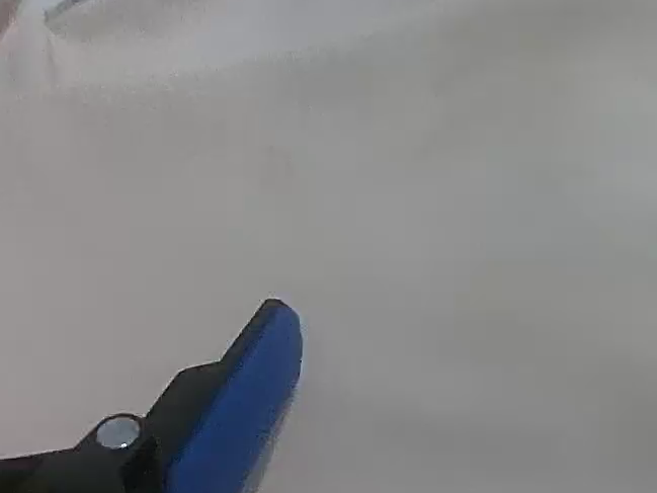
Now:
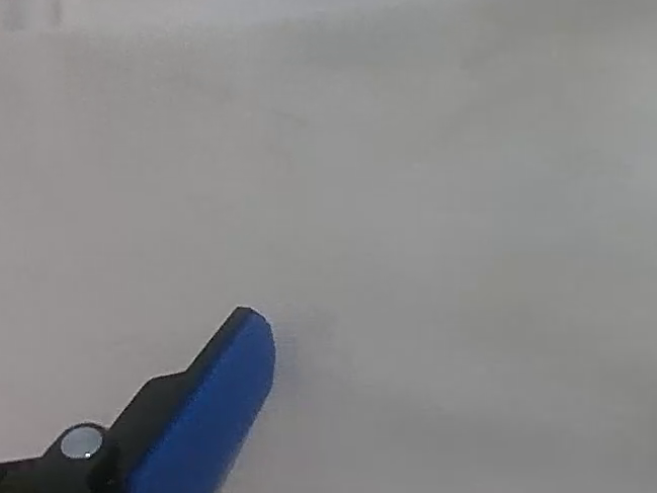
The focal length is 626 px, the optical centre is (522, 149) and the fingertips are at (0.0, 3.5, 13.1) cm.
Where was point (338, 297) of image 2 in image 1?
[333, 312]
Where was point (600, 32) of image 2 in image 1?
[558, 42]
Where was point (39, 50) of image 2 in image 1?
[41, 106]
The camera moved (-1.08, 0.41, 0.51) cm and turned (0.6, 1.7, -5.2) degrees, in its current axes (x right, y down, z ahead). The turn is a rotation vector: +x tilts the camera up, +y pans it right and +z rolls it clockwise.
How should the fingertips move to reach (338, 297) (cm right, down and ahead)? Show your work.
In image 1: (333, 312)
Lens distortion: too large to triangulate
Depth by eye ≈ 10.5 cm
Right of the camera ≈ -3.3 cm
Down from the camera ≈ 2.6 cm
From the fingertips = (right, down, depth) - fingertips = (-3.3, 2.6, 10.5) - (0.0, 3.5, 13.1) = (-3.3, -0.9, -2.6) cm
Is that point where the fingertips would close? maybe
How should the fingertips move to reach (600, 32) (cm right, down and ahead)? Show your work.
In image 1: (558, 42)
Lens distortion: small
Without the rotation = (558, 42) rotated by (-0.6, -1.7, 5.2) degrees = (549, 52)
Shift in x = 549 - 600 = -51 px
Pixels from centre = 549 - 522 = 27 px
Depth = (focal length × move right - pixels from centre × move ahead) / shift = (626 × (-1.08) - 27 × 0.51) / (-51) = (-676.08 - 13.77) / (-51) = -689.85 / (-51) = 13.5 cm
Right of the camera = (x - centre x) × depth / focal length = (600 - 522) × 13.5 / 626 = 1.7 cm
Down from the camera = (y - centre y) × depth / focal length = (32 - 149) × 13.5 / 626 = -2.5 cm
From the fingertips = (right, down, depth) - fingertips = (1.7, -2.5, 13.5) - (0.0, 3.5, 13.1) = (1.7, -6.0, 0.4) cm
Is that point where the fingertips would close? no
